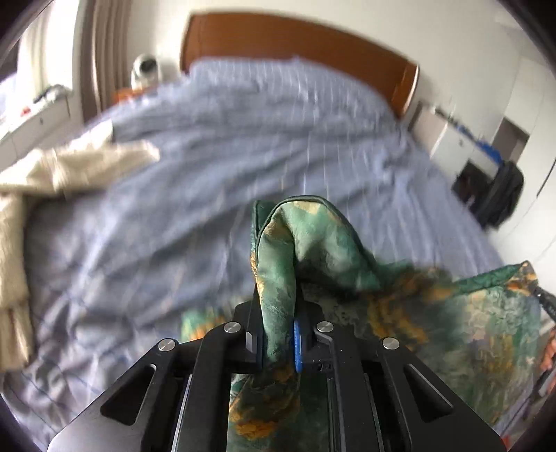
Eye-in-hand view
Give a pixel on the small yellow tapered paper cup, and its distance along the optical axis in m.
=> I can't tell, because I don't see any small yellow tapered paper cup.
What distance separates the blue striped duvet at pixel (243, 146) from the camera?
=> About 0.472 m from the camera.
